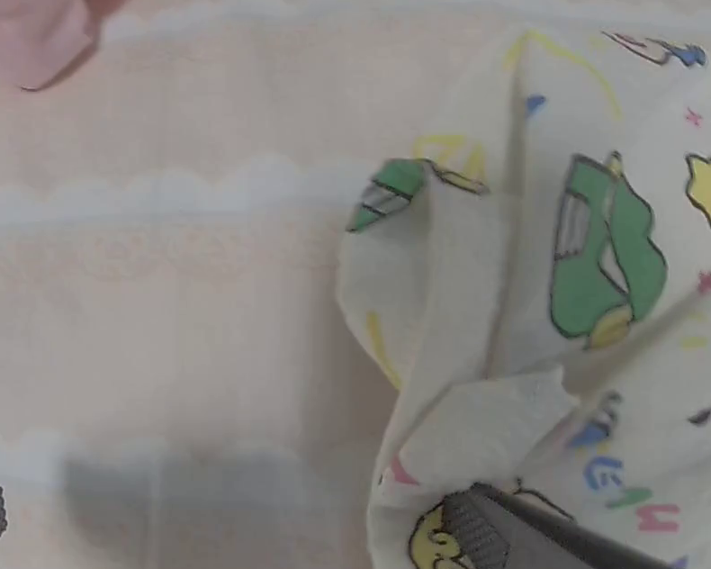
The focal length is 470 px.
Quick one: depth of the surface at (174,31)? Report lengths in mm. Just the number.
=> 149
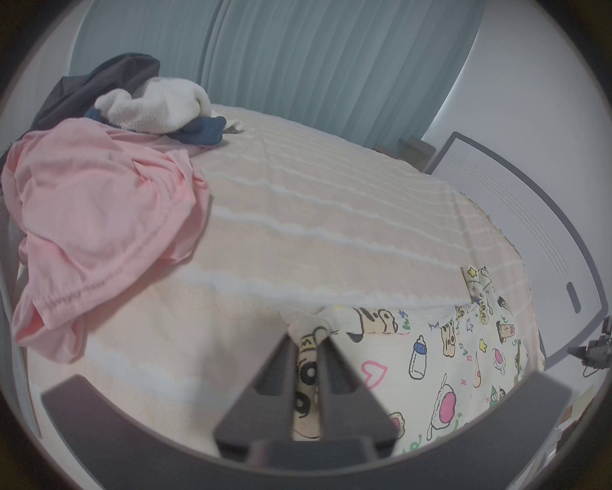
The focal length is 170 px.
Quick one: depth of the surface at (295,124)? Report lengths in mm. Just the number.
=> 714
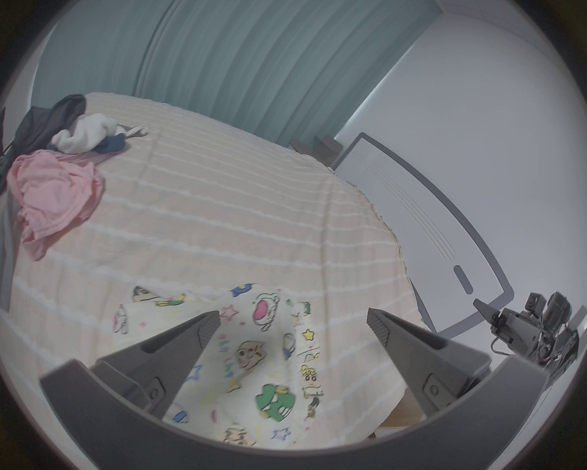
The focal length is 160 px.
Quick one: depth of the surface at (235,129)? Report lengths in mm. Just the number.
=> 863
